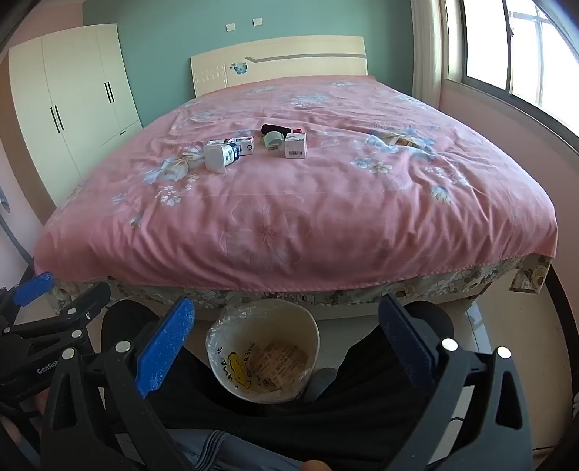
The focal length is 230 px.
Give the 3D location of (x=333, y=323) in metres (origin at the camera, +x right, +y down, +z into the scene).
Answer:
(0.164, 0.325, 0.786)

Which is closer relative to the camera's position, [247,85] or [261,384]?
[261,384]

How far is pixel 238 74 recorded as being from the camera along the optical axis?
6.032ft

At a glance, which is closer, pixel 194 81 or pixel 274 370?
pixel 274 370

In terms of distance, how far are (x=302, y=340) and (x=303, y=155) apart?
49.4 centimetres

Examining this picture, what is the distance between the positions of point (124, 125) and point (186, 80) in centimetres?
87.7

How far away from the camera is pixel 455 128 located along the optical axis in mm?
599

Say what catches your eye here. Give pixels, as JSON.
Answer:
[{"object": "bright window", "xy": [517, 52]}, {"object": "lined bin", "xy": [310, 337]}]

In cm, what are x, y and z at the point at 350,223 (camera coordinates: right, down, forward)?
(9.7, -1.9, 35.7)

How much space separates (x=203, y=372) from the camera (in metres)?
0.42

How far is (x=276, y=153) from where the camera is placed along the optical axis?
0.52 m

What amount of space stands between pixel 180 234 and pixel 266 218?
0.528 feet

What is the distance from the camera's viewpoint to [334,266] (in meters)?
0.39

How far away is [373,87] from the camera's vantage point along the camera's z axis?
4.264 ft

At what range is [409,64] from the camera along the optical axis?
1674 mm

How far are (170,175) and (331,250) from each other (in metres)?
0.44

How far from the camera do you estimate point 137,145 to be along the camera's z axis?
33.63 inches

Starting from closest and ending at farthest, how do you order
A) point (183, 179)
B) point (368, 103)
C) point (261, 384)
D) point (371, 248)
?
point (371, 248) < point (183, 179) < point (261, 384) < point (368, 103)
